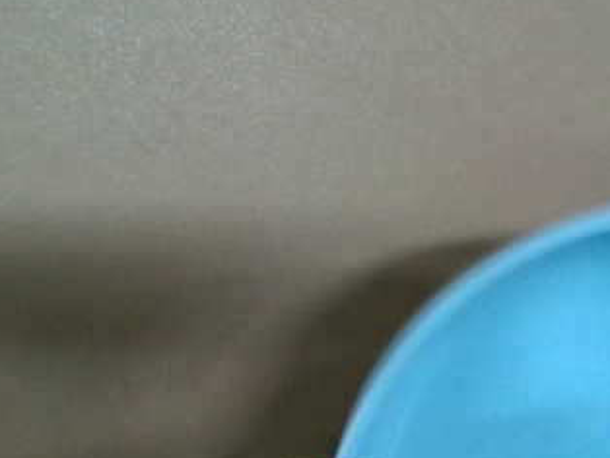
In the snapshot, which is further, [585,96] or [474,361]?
[585,96]

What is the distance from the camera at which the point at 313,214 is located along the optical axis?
183 mm

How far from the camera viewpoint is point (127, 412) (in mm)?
178

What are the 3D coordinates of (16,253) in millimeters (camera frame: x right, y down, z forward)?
(-62, 5, 170)

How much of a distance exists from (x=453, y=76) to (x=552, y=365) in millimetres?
75

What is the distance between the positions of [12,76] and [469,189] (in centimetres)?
10.9

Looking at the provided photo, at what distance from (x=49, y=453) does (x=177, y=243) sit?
55 millimetres

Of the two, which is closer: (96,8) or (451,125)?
(96,8)

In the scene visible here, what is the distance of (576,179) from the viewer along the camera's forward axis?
0.649 ft

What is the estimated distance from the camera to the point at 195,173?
0.176 meters

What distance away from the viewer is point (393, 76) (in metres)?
0.184

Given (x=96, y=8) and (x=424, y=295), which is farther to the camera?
(x=424, y=295)

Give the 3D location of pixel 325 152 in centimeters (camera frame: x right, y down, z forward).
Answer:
(0.5, -1.8, 18.2)

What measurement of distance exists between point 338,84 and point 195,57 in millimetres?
34

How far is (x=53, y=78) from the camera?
0.551 ft

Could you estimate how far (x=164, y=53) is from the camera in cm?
17.2

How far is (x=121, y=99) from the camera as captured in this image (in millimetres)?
171

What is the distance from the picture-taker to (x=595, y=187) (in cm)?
19.9

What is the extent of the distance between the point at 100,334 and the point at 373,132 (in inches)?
3.13

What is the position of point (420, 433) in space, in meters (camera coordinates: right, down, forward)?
(0.027, 0.047, 0.171)

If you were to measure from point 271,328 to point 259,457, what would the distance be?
0.104 feet
